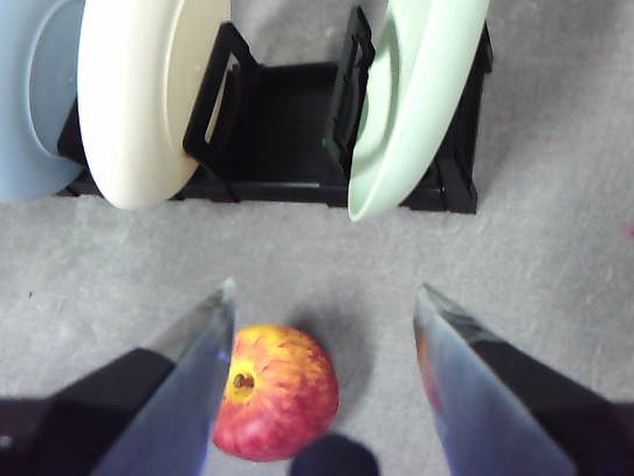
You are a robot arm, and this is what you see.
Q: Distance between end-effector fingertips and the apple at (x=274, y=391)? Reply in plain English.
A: The fingertips are 15.4 centimeters from the apple at (x=274, y=391).
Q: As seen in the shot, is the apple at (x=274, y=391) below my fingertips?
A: Yes.
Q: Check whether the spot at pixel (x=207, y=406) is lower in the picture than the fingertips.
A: Yes.
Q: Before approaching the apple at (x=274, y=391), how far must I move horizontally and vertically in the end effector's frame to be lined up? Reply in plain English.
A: To center the apple at (x=274, y=391) on the tool axis, the gripper moves 2.6 centimeters left and 11.6 centimeters down.
